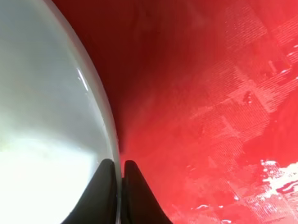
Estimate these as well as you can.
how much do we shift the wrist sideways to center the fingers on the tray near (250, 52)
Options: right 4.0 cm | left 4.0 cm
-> right 4.0 cm
